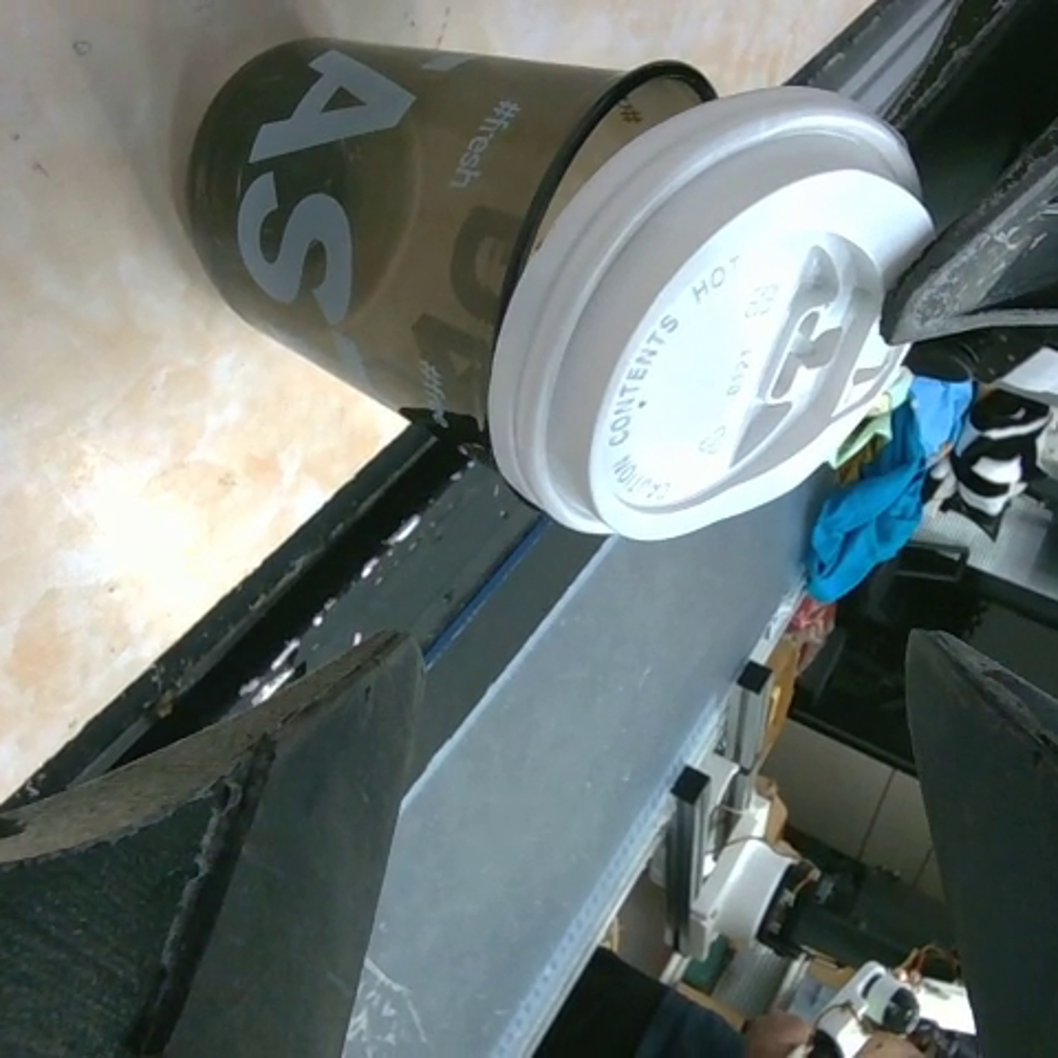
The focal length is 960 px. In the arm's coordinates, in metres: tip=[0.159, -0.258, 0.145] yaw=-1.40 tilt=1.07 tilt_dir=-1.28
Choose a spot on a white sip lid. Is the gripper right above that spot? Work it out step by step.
White sip lid: pixel (699, 362)
Spot straight below the gripper: (86, 403)
Gap right in the picture ≈ 0.033 m
Gap up in the picture ≈ 0.032 m
Picture right, in the arm's axes = (cos(yaw), sin(yaw)) = (cos(-1.40), sin(-1.40)) = (0.170, -0.985)
Picture up, in the arm's axes = (-sin(yaw), cos(yaw)) = (0.985, 0.170)
Move = gap right · picture right + gap up · picture up = 0.033 · (0.170, -0.985) + 0.032 · (0.985, 0.170) = (0.037, -0.027) m
New position = tip + move = (0.159, -0.258) + (0.037, -0.027) = (0.196, -0.285) m
Distance to move = √(0.037² + (-0.027)²) = 0.046 m
Lined up (within 0.02 m)? 0.046 ≥ 0.02, so no
